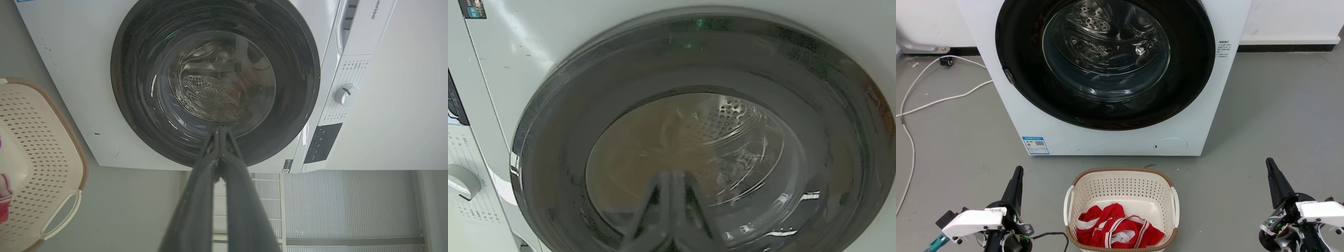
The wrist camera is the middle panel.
The door at (853, 119) is at a depth of four hundred twenty-five millimetres.
Along the camera's viewing axis, the surface at (621, 94) is four hundred eleven millimetres out.
From the viewpoint of this photo, the surface at (785, 10) is three hundred ninety-one millimetres away.
The 3D distance between the door at (853, 119) and the surface at (578, 76) comes to three hundred two millimetres.
